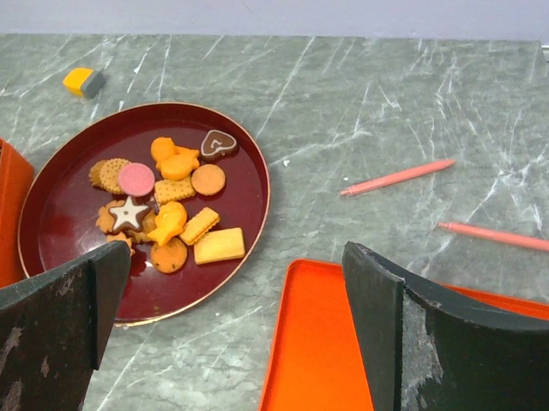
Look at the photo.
Question: Sideways distance, fingertips to the orange box seen at (3,273) in centimetres?
Answer: left by 26.0

Question: Looking at the image, is the orange cookie seen at (168,256) situated on the gripper's left or right?
Answer: left

Question: camera to the orange box seen at (3,273) distance pls
In centimetres, please. Just the number.
Answer: 39.8

Question: What's the distance from my viewpoint to the orange cookie seen at (168,256) in centimetres? Just the number.
Answer: 41.1

